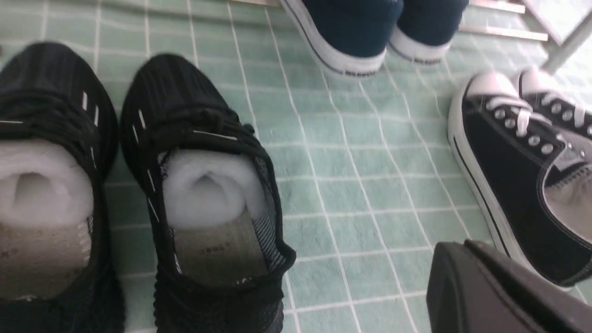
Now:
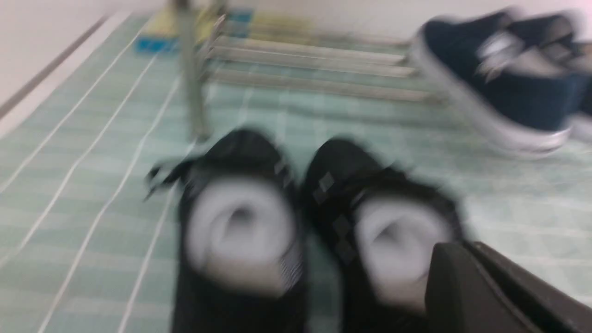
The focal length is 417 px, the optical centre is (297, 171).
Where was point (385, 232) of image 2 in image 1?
[202, 179]
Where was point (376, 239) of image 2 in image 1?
[191, 188]
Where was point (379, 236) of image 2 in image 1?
[193, 185]
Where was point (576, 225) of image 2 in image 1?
[391, 138]
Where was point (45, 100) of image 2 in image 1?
out of view
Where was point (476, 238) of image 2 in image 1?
[302, 160]
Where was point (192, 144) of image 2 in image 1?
out of view
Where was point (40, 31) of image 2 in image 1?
out of view
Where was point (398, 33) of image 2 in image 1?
out of view
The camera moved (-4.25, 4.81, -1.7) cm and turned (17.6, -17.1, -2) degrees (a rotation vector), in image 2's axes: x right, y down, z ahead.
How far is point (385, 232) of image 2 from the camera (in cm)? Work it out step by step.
Match in image 1: (202, 179)
Lens distortion: small
Without the rotation = (202, 179) rotated by (-17.6, 17.1, 2) degrees = (325, 310)
Shift in y = 310 - 232 = 78 px
Pixels from centre = 310 - 171 = 139 px
Depth = (focal length * move down - pixels from centre * move ahead) / shift = (417 * 4.81 - 139 * (-1.7)) / 78 = (2005.77 - (-236.3)) / 78 = 2242.07 / 78 = 28.7 cm
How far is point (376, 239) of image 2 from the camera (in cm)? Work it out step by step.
Match in image 1: (191, 188)
Lens distortion: small
Without the rotation = (191, 188) rotated by (-17.6, 17.1, 2) degrees = (313, 319)
Shift in y = 319 - 239 = 80 px
Pixels from centre = 319 - 171 = 148 px
Depth = (focal length * move down - pixels from centre * move ahead) / shift = (417 * 4.81 - 148 * (-1.7)) / 80 = (2005.77 - (-251.6)) / 80 = 2257.37 / 80 = 28.2 cm
